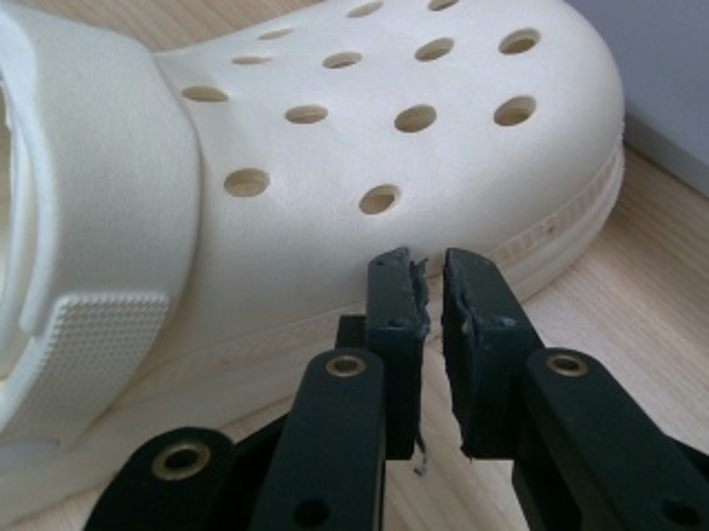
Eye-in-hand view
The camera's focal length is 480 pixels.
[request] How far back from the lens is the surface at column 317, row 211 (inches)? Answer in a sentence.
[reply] From where the picture was taken, the surface at column 317, row 211 is about 3.7 inches away.
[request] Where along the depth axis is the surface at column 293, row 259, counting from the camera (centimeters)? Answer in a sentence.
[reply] The distance between the lens and the surface at column 293, row 259 is 9.4 centimeters.
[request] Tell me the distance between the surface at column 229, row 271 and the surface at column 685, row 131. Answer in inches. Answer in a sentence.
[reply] The distance separating the surface at column 229, row 271 and the surface at column 685, row 131 is roughly 6.0 inches.
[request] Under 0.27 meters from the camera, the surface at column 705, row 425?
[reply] yes
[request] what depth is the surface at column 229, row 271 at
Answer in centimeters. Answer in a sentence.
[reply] The surface at column 229, row 271 is at a depth of 9.1 centimeters.
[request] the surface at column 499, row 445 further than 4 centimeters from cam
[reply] yes
